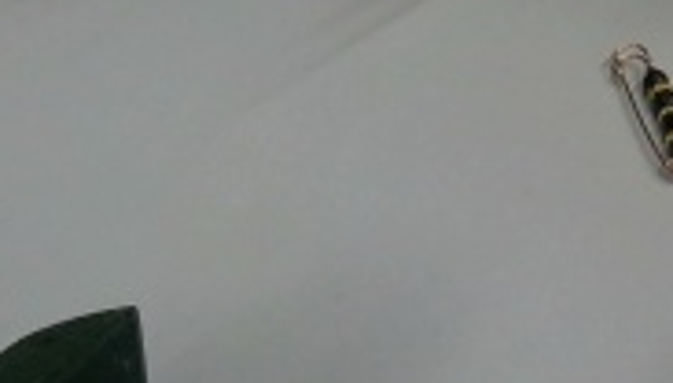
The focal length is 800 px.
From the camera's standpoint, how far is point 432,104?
0.741 ft

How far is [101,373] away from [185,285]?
0.326 ft

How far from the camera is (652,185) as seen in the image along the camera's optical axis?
0.679ft

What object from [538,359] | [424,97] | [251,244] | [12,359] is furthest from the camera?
[424,97]

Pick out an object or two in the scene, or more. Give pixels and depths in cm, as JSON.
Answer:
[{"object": "pin", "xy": [656, 112], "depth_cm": 22.1}]

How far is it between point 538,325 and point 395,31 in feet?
0.37

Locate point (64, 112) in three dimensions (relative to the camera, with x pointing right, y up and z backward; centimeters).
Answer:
(-6.7, 1.9, -21.8)

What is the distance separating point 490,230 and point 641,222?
0.132 ft

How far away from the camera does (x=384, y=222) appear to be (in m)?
0.19

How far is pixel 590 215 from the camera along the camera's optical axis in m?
0.20

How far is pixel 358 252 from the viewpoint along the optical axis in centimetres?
18.8

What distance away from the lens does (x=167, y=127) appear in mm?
216

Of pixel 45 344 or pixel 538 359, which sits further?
pixel 538 359

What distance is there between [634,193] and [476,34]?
76 millimetres

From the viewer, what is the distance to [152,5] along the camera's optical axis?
0.828 feet

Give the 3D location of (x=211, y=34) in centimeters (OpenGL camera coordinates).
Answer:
(-3.4, 4.4, -24.4)

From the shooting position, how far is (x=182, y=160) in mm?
207

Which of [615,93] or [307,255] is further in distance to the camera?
[615,93]
